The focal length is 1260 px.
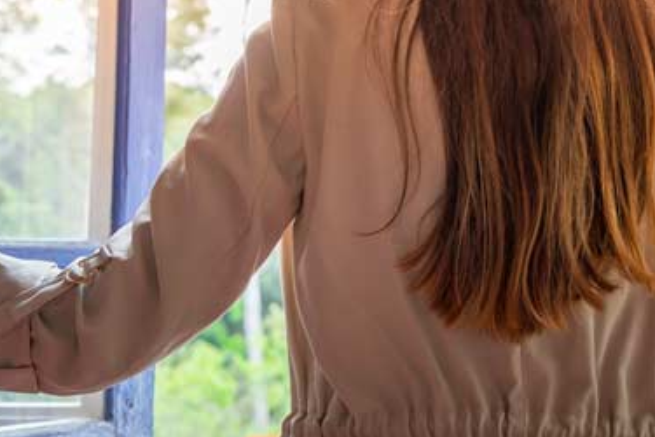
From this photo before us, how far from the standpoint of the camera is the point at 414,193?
3.52ft

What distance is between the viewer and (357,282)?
1.09m

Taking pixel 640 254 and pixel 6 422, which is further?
pixel 6 422

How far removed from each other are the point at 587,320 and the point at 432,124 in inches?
8.3

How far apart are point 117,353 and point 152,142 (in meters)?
0.70

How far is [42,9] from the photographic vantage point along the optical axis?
1848mm

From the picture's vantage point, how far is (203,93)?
5417mm

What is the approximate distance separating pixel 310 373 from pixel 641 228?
0.33 meters

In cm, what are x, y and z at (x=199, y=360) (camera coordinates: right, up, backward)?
(-52, -59, -547)

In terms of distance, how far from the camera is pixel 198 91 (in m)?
5.41

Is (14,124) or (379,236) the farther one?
(14,124)

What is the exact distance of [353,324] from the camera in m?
1.10

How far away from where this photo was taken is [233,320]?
555 centimetres

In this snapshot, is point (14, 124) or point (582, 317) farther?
point (14, 124)

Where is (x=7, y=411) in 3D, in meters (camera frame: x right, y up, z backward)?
(-0.42, -0.25, -1.78)

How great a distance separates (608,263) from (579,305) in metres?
0.04

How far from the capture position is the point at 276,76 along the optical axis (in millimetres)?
1141

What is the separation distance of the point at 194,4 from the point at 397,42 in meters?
4.36

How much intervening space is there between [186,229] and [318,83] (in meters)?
0.17

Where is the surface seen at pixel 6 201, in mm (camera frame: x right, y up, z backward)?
(-435, 26, -1806)

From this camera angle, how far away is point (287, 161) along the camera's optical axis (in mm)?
1148
